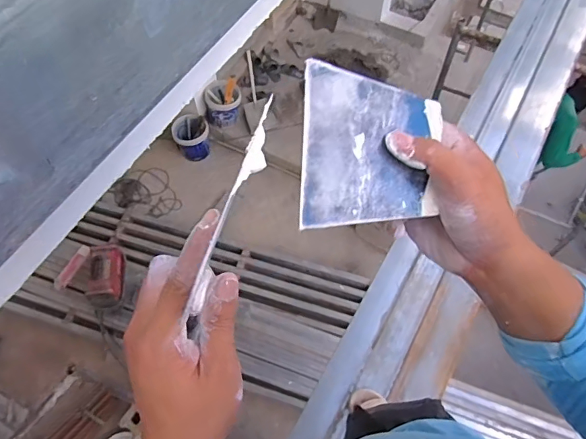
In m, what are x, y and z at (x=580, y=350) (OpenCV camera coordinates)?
(0.210, 0.096, 0.335)

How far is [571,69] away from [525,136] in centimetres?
54.0

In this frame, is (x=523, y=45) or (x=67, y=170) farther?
(x=523, y=45)

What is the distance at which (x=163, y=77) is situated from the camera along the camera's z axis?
1.064 feet

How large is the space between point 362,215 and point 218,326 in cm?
11.5

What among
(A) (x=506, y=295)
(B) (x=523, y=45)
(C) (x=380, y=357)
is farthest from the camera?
(B) (x=523, y=45)

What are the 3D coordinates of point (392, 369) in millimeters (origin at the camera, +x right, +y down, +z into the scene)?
(328, 494, 1512)

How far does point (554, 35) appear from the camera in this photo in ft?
7.668

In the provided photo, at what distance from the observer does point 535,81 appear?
215.3cm

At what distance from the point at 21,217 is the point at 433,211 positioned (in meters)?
0.256

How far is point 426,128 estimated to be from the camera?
0.316m

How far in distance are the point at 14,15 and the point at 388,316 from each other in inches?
59.17

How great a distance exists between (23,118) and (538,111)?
7.555 feet

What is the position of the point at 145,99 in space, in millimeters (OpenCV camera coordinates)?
(-102, -82, 316)

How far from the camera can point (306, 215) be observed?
288mm

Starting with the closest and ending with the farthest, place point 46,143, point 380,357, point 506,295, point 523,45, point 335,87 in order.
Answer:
point 46,143 < point 335,87 < point 506,295 < point 380,357 < point 523,45

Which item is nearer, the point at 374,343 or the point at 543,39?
the point at 374,343

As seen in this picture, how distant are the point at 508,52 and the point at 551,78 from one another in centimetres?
27.2

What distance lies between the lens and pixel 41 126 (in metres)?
0.250

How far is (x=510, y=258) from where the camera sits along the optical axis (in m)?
0.313

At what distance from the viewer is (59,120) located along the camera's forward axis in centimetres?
26.0

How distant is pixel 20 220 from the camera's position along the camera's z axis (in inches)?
10.48

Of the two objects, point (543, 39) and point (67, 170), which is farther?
point (543, 39)
